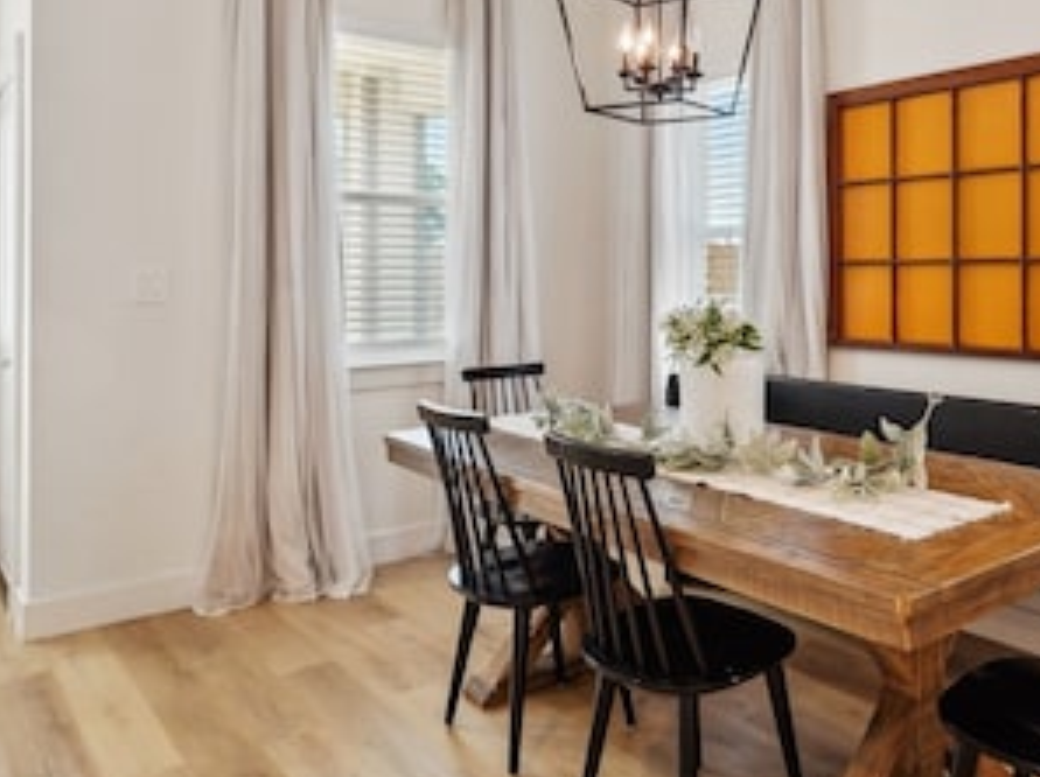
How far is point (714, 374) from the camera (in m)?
2.551
